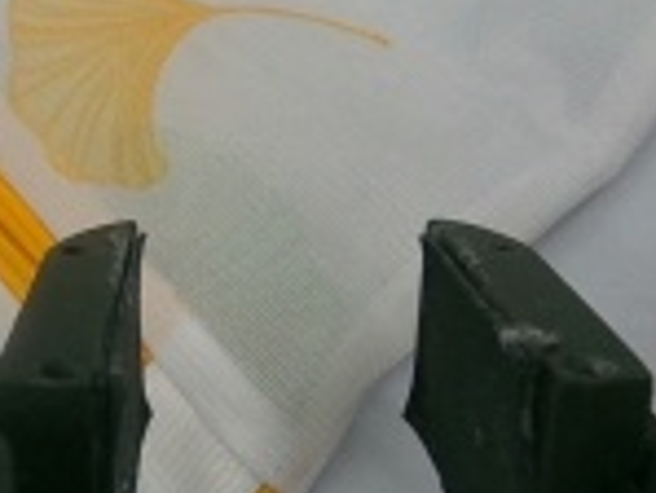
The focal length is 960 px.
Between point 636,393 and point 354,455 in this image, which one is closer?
point 636,393

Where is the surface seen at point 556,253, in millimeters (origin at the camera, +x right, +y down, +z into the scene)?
(34, 1, 148)

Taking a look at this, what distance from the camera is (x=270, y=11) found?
0.168m

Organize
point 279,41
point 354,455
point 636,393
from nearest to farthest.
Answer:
1. point 636,393
2. point 354,455
3. point 279,41

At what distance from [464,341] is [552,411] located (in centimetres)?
1.7

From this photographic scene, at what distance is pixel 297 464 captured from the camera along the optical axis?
5.44 inches

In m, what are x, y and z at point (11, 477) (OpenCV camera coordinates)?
(-0.022, 0.016, 0.065)

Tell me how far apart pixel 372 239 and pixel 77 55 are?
0.210 feet

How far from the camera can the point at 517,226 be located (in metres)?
0.149

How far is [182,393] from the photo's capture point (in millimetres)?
144

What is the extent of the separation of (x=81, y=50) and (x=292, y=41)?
0.126 ft

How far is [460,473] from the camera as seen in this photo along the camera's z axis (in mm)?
92

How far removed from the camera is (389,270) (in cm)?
14.9

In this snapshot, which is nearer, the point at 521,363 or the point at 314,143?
the point at 521,363

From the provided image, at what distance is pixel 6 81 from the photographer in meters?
0.168

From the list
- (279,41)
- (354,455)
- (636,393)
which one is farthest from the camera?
(279,41)

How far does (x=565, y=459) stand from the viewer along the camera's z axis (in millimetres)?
76

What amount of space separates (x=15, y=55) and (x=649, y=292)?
11.4 centimetres

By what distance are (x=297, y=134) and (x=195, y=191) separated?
0.019 meters

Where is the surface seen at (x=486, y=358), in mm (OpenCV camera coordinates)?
(13, 10, 85)

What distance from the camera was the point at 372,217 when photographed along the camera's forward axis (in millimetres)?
152

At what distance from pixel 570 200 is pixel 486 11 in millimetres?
36

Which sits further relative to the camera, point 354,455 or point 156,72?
point 156,72
